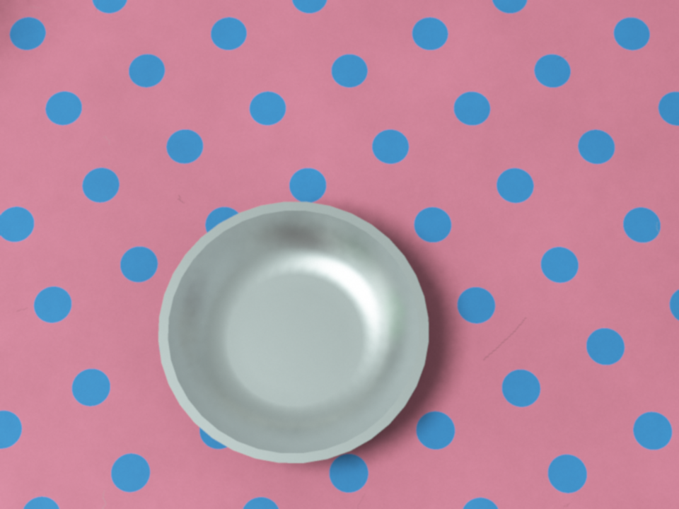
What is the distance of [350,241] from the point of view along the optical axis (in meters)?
0.542

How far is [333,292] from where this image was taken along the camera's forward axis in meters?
0.544

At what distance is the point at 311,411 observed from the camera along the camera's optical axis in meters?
0.533

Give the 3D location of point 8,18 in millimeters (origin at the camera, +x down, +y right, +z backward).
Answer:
(-80, -113, -578)

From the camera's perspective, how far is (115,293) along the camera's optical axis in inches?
21.62

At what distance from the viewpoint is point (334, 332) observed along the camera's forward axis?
1.773ft

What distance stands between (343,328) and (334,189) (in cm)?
4.9

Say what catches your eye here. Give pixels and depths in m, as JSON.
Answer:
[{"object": "bowl", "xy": [293, 332], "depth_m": 0.541}]

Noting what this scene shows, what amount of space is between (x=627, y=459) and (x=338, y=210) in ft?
0.393

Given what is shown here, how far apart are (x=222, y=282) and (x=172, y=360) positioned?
0.107 feet

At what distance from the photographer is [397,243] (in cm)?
55.3

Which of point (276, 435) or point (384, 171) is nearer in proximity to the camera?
point (276, 435)

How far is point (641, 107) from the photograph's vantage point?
0.567 m

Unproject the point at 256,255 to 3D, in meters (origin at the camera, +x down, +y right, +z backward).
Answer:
(0.000, -0.027, -0.546)

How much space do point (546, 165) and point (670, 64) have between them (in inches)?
2.21

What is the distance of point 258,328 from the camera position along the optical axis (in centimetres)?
54.1

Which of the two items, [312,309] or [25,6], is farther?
[25,6]
